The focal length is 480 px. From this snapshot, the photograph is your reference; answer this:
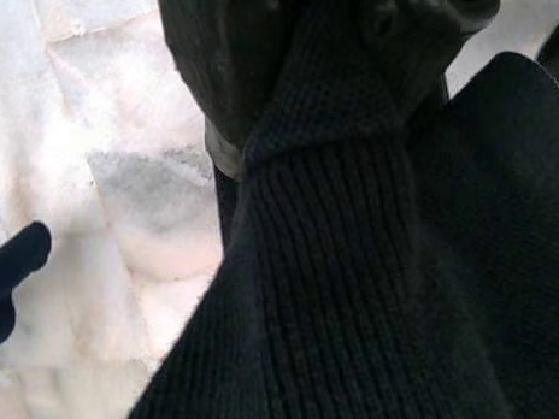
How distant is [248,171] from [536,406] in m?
0.056

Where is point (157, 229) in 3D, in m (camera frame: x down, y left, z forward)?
(0.033, 0.204, 0.804)

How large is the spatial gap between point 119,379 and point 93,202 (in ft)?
1.177

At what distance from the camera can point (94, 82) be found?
0.739 metres

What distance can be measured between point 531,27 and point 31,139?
0.758m

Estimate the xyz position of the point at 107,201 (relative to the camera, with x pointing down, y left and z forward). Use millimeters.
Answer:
(-13, 285, 800)

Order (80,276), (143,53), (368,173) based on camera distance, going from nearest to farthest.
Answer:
(368,173), (143,53), (80,276)

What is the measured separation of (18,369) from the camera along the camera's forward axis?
94.3 centimetres

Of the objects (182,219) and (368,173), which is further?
(182,219)

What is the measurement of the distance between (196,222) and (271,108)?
2.439 feet

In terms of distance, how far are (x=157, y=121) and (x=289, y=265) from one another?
72.8cm

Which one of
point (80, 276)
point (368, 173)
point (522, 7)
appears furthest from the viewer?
point (80, 276)

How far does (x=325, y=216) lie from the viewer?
0.184 feet

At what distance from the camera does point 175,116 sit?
740mm

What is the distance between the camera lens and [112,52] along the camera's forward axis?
72.1cm

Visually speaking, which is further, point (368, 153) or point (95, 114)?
point (95, 114)

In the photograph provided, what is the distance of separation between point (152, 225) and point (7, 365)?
0.453 m

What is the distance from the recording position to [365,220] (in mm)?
57

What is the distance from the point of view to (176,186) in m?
0.775

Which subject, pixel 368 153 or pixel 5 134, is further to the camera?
pixel 5 134

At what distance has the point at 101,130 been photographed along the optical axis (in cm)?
76.2

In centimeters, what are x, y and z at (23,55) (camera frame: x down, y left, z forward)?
(-23.6, 39.4, 74.1)

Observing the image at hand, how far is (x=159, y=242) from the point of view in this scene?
31.95 inches
